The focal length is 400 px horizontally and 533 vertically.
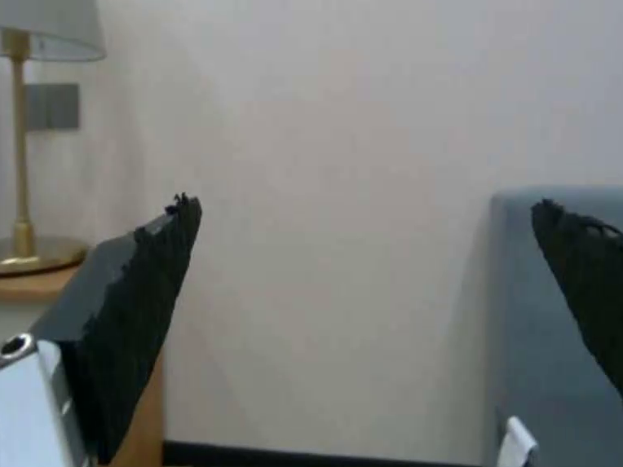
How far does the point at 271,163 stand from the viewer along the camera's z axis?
3.350 ft

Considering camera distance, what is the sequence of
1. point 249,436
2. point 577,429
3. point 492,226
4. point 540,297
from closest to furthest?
point 577,429, point 540,297, point 492,226, point 249,436

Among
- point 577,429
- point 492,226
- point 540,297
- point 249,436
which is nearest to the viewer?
point 577,429

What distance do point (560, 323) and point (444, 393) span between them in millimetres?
329

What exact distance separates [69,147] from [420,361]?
1.02 m

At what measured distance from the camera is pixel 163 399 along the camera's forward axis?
109.4 centimetres

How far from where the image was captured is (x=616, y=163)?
892 mm

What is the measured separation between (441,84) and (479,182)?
20.2cm

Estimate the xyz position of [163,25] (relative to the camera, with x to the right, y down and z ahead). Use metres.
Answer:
(-0.382, -0.405, 1.035)

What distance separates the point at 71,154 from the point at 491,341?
1138 mm

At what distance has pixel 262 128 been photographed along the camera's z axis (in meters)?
1.02

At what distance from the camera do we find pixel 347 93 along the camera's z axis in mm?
978

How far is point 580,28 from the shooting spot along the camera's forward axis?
880 millimetres

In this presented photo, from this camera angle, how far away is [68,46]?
35.08 inches

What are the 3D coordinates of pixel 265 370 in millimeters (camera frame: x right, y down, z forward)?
(-118, 268, 1057)

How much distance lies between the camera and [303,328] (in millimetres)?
1036

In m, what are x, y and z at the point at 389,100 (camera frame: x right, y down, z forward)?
(0.193, -0.246, 0.964)

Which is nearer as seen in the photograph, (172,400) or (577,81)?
(577,81)

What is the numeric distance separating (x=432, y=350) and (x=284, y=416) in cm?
40.5

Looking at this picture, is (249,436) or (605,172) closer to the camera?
(605,172)

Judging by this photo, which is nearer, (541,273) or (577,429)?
(577,429)

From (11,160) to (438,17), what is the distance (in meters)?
1.16

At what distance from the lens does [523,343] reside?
2.571 feet
